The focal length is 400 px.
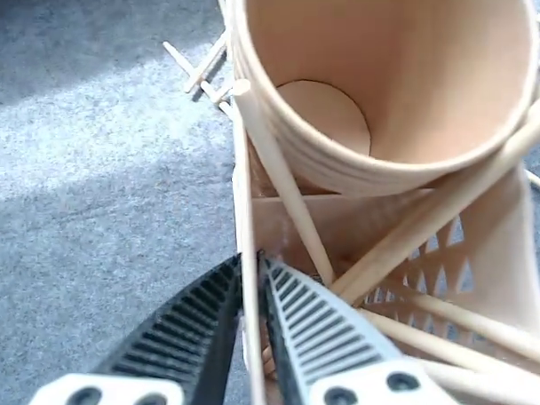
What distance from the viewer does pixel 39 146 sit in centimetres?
32.5

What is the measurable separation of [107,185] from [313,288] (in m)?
0.250

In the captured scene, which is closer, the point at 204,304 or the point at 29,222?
the point at 204,304

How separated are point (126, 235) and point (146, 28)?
6.50 inches

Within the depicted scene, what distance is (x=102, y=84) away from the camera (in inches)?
12.72

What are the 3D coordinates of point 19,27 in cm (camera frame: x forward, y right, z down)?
(33.6, -20.9, -14.5)

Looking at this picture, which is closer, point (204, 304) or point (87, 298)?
point (204, 304)

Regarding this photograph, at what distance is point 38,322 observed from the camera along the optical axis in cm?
31.4

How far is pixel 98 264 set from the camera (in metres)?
0.312

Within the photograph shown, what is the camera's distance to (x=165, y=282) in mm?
305

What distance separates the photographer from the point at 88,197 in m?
0.317

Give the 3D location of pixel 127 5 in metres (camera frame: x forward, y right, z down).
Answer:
(0.327, -0.115, -0.159)

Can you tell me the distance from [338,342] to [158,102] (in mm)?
271

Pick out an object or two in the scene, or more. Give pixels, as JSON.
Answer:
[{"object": "cups", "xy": [382, 69]}, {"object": "leaning chopsticks", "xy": [435, 220]}, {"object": "basket", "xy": [488, 247]}]

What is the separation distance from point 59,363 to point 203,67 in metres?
0.254

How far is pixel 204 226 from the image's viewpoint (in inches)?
11.99

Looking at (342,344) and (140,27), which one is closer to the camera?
(342,344)

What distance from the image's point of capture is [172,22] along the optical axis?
1.053 feet
